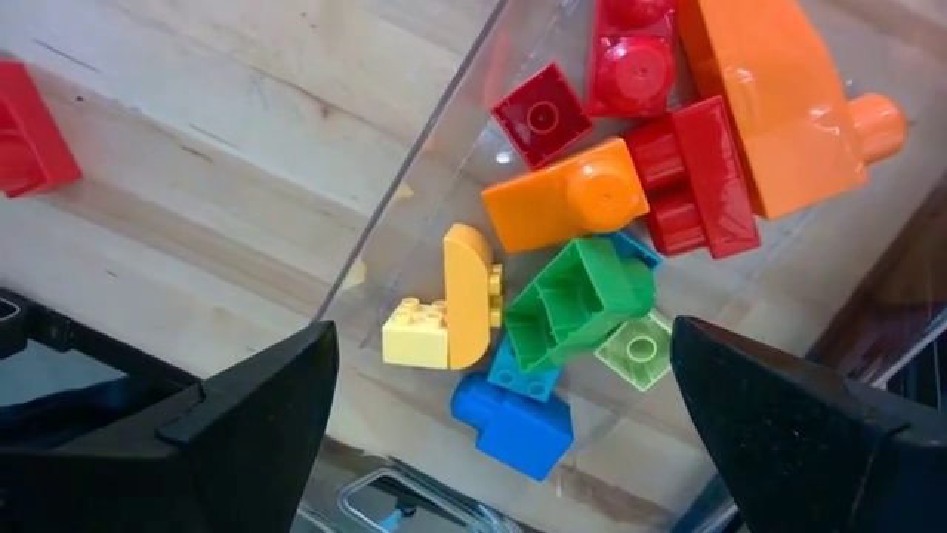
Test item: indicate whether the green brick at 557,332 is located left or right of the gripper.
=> right
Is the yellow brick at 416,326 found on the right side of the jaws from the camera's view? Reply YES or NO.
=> NO
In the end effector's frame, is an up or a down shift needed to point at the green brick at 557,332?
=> down
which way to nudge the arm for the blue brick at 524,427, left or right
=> right
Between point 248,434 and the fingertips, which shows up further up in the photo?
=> the fingertips
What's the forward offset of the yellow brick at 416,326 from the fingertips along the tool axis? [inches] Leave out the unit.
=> 4.4
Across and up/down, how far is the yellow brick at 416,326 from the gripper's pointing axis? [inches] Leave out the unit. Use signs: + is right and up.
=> [-1.5, -2.1]
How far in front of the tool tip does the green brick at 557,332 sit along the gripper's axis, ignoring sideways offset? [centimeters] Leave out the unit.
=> 7.6
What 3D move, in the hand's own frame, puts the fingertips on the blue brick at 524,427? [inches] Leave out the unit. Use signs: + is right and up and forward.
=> [0.6, -3.9, 3.8]
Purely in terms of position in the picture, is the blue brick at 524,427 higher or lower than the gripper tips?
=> lower
